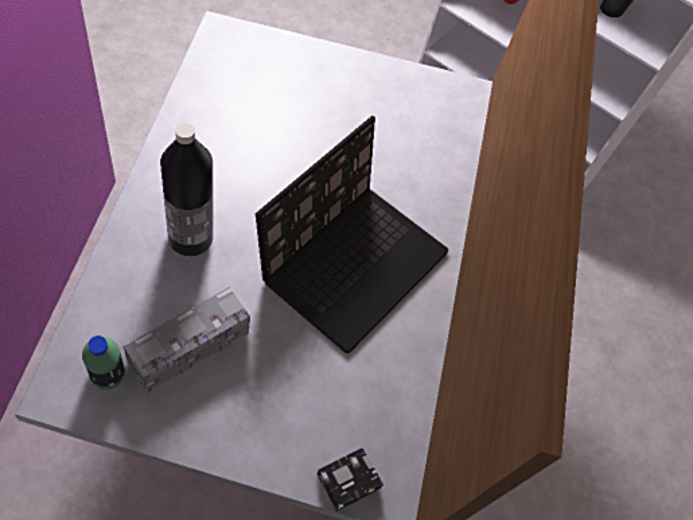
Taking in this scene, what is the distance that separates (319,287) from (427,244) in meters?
0.239

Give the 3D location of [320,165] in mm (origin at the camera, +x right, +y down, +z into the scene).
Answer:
(-46, -166, 1282)

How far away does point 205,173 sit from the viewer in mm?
1180

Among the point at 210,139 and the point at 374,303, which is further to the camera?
the point at 210,139

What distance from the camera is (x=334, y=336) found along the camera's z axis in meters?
1.316

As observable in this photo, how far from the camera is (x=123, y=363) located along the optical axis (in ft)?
3.935

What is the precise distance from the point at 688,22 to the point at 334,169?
1244mm

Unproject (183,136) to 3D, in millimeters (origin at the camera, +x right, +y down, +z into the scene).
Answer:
(-254, -193, 1119)

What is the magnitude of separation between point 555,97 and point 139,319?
77.4cm

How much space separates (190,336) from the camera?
3.953ft

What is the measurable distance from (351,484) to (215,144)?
29.53 inches

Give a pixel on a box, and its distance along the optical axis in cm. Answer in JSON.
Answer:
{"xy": [349, 478], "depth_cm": 117.0}

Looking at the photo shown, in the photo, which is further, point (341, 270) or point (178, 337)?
point (341, 270)

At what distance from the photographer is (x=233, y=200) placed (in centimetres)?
144.8

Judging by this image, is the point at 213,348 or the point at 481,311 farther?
the point at 213,348

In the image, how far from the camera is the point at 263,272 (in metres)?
1.332

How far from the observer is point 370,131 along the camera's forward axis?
136.6cm

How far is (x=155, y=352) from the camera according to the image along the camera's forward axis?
3.870 ft

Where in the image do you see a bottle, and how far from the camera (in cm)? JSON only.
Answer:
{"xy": [187, 193], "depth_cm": 119.4}
